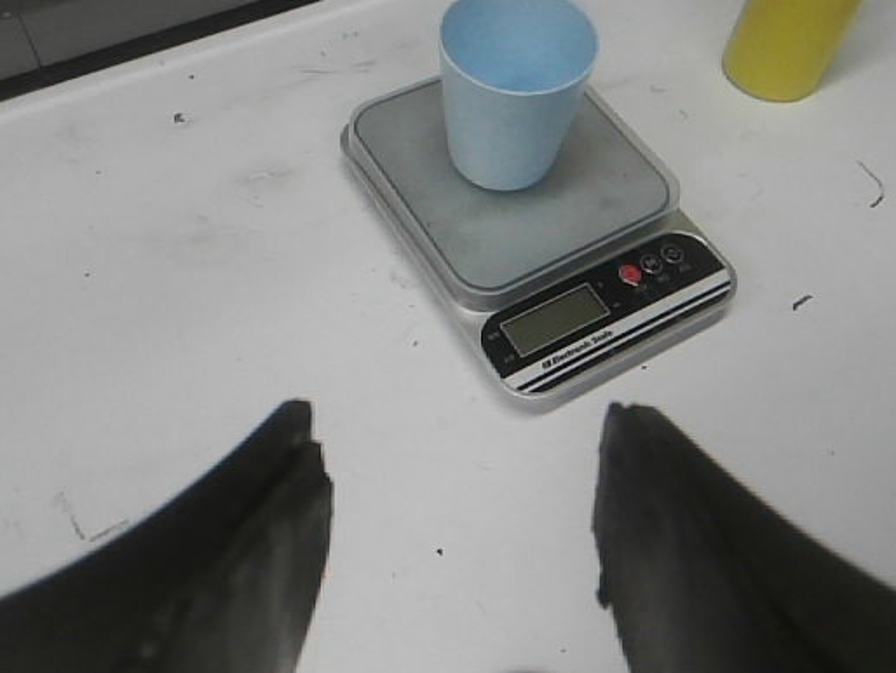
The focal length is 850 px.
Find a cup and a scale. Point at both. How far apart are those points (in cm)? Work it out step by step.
Cup: pixel (516, 42), depth ≈ 43.4 cm
Scale: pixel (570, 278), depth ≈ 43.7 cm
Difference across the image ≈ 12.3 cm
Depth difference = 43.7 - 43.4 = 0.3 cm
Straight-line distance = sqrt(difference across the image^2 + depth difference^2) = sqrt(12.3^2 + 0.3^2) = 12.3 cm
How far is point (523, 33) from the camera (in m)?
0.429
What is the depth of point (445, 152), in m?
0.460
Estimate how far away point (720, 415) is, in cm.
42.4
